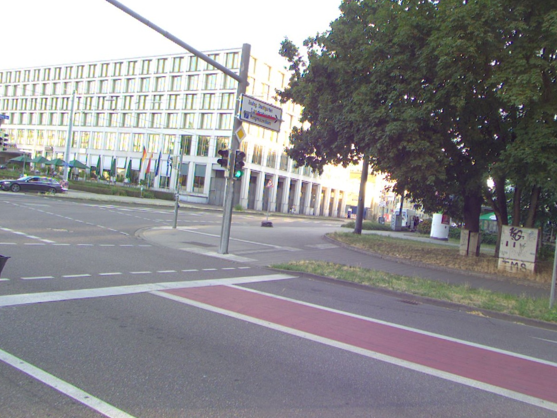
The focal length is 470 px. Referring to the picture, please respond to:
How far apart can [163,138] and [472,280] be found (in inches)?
2745

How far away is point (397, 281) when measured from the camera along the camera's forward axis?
1240 cm

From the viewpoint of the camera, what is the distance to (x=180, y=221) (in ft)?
86.0

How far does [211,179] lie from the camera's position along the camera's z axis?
71.4 meters

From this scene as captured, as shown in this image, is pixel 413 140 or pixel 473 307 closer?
pixel 473 307

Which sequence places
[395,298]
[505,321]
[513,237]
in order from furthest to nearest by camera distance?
[513,237]
[395,298]
[505,321]

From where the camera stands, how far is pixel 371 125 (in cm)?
1461

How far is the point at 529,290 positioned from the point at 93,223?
52.6 feet

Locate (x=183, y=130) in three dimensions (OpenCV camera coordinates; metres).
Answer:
(-15.01, -11.89, 75.11)

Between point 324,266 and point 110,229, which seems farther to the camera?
point 110,229

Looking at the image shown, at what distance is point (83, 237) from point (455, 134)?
1254cm

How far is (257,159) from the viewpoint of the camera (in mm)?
74377

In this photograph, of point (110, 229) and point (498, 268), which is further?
point (110, 229)

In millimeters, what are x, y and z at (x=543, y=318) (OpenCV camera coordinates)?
(5339, 2124, 9052)

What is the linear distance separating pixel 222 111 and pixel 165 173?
1441cm

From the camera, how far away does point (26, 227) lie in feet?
49.8

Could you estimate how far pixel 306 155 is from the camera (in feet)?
63.1

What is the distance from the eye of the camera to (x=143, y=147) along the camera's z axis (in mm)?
80576

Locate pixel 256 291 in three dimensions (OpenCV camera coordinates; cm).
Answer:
(-41, 153, 896)

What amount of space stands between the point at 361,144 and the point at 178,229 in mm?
9484

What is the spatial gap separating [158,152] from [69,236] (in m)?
65.6

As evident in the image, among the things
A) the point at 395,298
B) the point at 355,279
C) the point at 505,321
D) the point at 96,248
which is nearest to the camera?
the point at 505,321

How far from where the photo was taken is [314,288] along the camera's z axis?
34.0 ft
